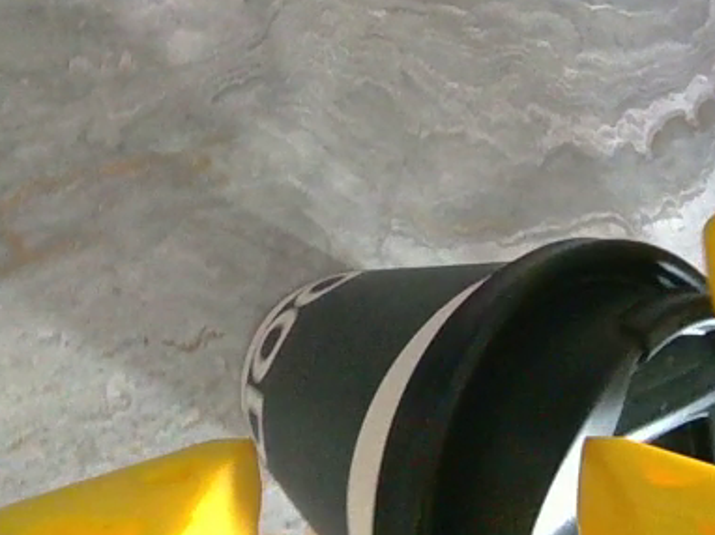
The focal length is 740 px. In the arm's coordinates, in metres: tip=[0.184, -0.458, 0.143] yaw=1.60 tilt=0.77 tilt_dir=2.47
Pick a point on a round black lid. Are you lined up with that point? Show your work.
Round black lid: at (496, 451)
Going straight down, the gripper lands at: (174, 381)
Offset right in the picture ≈ 0.014 m
Offset up in the picture ≈ 0.002 m
Picture right, in the arm's axes = (cos(yaw), sin(yaw)) = (cos(1.60), sin(1.60)) = (-0.029, 1.000)
Picture up, in the arm's axes = (-sin(yaw), cos(yaw)) = (-1.000, -0.029)
Move = offset right × picture right + offset up × picture up = 0.014 × (-0.029, 1.000) + 0.002 × (-1.000, -0.029) = (-0.002, 0.014) m
Target = tip + move = (0.184, -0.458) + (-0.002, 0.014) = (0.182, -0.444) m
Length of the move = √((-0.002)² + 0.014²) = 0.014 m
Lined up (within 0.02 m)? 0.014 < 0.02, so yes
